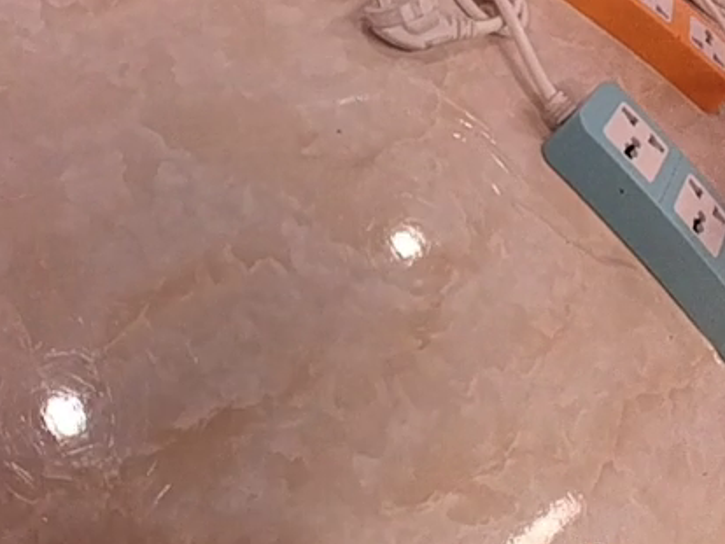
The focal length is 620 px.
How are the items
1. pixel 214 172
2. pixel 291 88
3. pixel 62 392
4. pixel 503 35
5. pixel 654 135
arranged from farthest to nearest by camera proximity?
pixel 503 35
pixel 654 135
pixel 291 88
pixel 214 172
pixel 62 392

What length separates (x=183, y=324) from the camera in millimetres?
207

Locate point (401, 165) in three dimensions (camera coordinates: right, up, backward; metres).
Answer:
(0.017, 0.045, -0.261)

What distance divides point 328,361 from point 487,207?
10.2cm

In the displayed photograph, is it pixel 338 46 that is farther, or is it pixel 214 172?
pixel 338 46

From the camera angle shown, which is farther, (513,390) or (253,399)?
(513,390)

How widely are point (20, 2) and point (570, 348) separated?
289 mm

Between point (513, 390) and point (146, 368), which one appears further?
point (513, 390)

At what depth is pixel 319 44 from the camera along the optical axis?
27.2cm

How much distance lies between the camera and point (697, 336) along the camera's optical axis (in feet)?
0.94

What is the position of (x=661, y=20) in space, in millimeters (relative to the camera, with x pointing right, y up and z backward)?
(187, 154, -331)

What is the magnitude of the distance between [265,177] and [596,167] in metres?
0.15

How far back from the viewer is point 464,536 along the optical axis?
21.3 centimetres

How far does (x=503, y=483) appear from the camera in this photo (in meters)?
0.23

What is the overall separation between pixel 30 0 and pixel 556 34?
0.28m

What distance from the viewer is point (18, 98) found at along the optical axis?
0.22 meters

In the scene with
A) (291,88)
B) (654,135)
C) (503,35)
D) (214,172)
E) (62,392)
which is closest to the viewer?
(62,392)

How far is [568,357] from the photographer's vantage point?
0.26 metres

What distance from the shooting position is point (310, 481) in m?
0.20

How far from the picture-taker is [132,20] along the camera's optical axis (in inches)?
9.68

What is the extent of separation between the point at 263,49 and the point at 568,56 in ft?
0.58

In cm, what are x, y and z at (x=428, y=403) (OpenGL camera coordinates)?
(2.5, -4.9, -22.7)

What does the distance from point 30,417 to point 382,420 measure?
12.3 cm
